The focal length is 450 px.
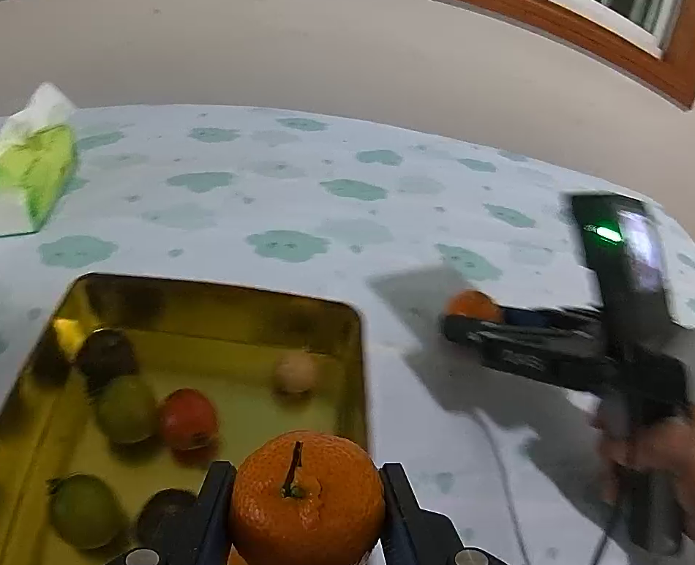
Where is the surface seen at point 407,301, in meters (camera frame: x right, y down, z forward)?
(0.047, 0.014, 0.349)

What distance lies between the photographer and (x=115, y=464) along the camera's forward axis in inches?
7.91

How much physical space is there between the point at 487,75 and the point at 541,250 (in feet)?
1.633

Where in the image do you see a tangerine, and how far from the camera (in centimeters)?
(306,511), 8.4 centimeters

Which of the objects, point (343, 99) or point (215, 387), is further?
point (343, 99)

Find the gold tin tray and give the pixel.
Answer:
[354, 378]

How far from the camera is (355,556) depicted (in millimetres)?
84

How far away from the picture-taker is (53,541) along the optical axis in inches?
6.27

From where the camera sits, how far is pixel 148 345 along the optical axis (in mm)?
264

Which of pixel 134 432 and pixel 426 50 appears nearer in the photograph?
pixel 134 432

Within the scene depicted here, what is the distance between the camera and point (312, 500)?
8.6cm

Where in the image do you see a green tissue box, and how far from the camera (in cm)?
(17, 184), 30.5 cm

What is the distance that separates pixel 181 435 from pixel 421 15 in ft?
2.620

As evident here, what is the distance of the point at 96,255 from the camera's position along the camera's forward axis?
32.3cm

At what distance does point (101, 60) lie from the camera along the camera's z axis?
69.8 cm

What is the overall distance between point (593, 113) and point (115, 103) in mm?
980

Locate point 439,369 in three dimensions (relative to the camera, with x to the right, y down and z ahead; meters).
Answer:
(0.064, 0.058, 0.301)

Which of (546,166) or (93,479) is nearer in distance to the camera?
(93,479)

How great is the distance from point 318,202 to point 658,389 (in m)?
0.339

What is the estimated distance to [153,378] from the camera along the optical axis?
24.7 cm
